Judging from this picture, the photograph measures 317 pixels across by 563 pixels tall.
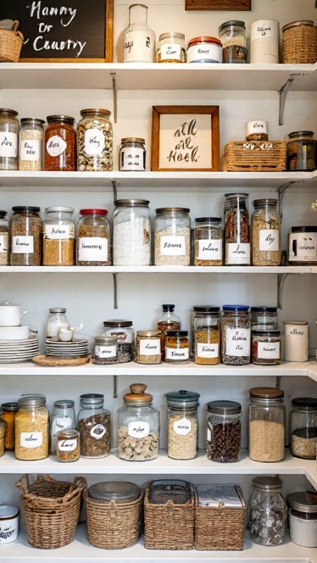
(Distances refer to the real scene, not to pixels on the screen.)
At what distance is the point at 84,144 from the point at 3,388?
102 centimetres

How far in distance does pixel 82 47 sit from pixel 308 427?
168cm

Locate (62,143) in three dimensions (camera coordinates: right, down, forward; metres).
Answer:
(-0.35, -0.50, 2.56)

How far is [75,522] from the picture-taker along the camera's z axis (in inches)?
102

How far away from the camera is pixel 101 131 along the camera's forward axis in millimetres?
2548

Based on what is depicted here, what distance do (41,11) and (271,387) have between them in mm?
1706

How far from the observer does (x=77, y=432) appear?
8.50ft

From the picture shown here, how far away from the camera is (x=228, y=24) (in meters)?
2.61

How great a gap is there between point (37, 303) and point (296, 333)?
1017 mm

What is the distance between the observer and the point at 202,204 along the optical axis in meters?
2.81

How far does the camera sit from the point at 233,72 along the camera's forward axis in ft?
8.31

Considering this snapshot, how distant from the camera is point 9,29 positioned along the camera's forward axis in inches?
100

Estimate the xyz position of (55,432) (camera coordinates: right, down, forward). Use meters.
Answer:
(-0.39, 0.58, 2.66)

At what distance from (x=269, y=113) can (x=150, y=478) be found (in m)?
1.53

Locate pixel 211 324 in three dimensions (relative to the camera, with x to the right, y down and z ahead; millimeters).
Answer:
(194, 157, 2578)

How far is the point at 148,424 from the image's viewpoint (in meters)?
2.59

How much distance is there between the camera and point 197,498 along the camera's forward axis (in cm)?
258

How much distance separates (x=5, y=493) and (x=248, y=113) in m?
1.80
